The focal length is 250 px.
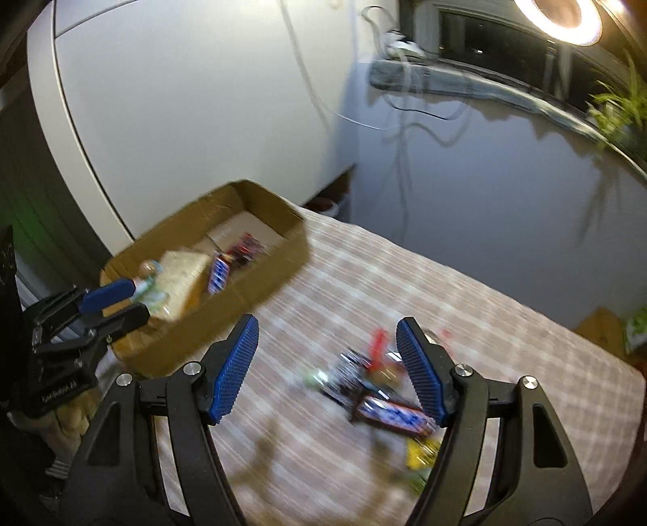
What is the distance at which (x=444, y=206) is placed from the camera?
0.64 metres

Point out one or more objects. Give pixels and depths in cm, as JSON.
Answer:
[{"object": "checked cloth", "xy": [505, 344], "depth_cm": 20.8}]

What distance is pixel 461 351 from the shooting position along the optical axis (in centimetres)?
21.4

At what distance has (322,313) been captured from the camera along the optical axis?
260 millimetres

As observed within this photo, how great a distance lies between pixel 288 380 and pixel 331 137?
0.56 meters

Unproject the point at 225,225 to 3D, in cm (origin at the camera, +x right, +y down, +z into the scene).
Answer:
(-15.5, -4.5, 36.1)

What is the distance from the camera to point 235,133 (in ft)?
1.20

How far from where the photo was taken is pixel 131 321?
0.425 feet

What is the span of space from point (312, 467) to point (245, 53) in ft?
1.77

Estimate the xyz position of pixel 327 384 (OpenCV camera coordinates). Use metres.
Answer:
(0.001, 0.119, 0.207)

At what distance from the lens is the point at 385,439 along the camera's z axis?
0.551 ft

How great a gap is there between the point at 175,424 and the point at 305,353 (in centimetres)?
19.2

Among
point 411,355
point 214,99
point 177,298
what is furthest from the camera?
point 214,99

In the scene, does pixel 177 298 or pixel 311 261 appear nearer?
pixel 177 298

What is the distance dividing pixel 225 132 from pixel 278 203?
17.5 cm

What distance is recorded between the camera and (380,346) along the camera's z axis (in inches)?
8.32

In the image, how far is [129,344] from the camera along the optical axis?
0.20 metres

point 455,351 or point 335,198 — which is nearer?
point 455,351
